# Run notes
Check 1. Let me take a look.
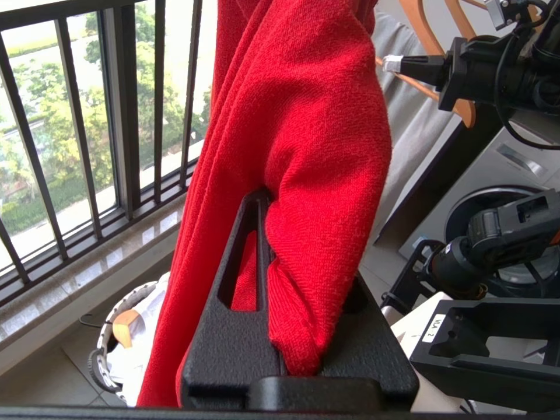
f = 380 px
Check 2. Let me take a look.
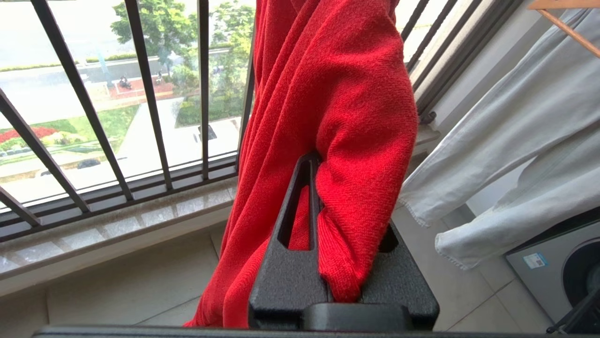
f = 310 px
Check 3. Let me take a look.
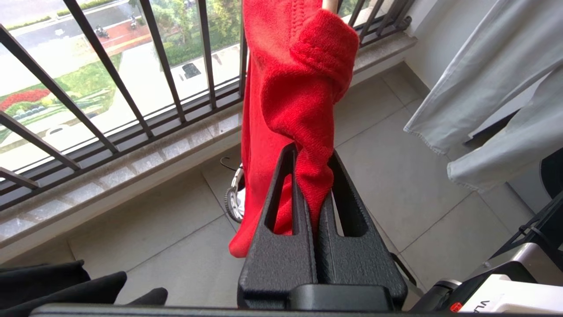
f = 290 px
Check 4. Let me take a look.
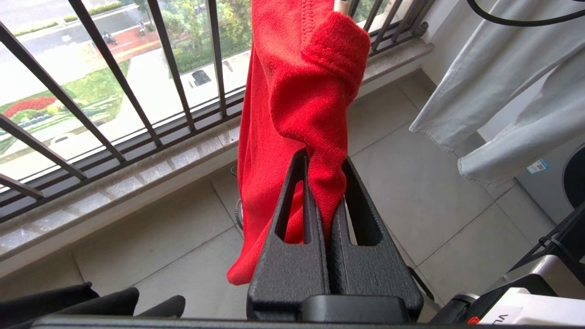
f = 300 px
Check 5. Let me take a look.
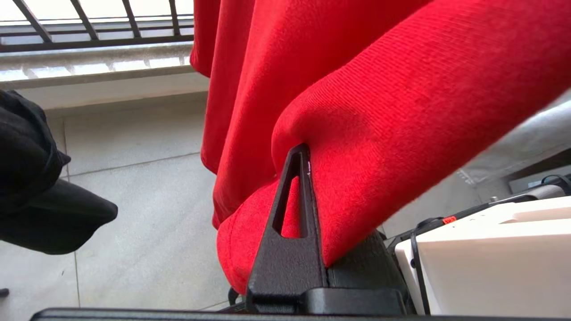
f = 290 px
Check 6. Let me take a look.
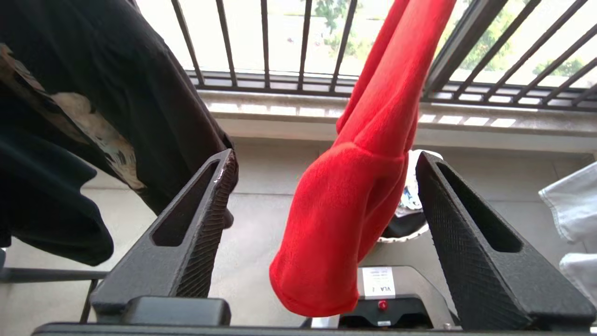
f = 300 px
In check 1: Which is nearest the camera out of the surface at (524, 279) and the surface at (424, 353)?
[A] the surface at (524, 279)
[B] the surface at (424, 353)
B
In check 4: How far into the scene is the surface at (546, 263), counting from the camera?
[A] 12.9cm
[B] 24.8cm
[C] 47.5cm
C
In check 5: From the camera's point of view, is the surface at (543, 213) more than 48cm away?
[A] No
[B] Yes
A
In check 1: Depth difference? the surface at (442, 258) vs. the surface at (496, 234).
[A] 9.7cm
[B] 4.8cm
A
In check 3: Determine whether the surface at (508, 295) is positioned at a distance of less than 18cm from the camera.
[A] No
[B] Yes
A
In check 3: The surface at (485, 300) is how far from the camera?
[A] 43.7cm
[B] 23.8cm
A
